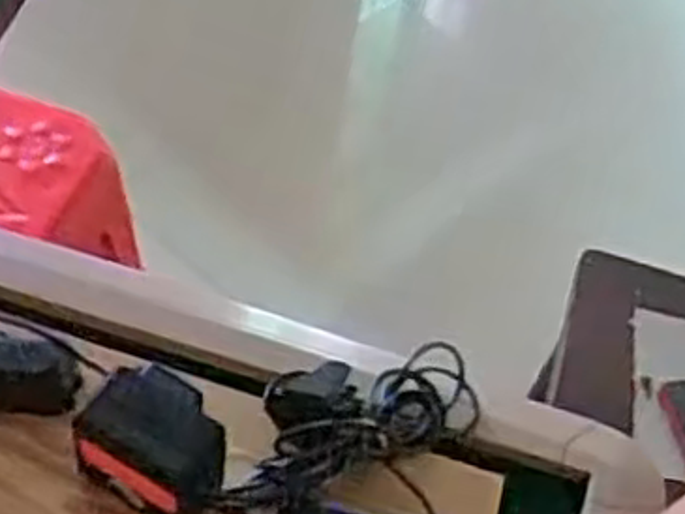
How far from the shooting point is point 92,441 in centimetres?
62.8

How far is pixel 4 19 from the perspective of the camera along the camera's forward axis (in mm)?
2181

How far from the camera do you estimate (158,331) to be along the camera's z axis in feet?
2.47

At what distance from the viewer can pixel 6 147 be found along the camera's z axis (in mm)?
1049

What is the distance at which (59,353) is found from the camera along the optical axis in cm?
69.1

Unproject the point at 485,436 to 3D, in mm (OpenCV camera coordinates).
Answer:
(83, 108, 728)

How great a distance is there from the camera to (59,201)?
1.04 m

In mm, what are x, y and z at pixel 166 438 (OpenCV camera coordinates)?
(-96, 99, 629)

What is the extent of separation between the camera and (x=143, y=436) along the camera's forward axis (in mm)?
628

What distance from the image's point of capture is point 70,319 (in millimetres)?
749

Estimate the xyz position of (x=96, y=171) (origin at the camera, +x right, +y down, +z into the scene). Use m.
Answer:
(-0.225, -0.078, 1.053)

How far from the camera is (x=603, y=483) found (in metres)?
0.72
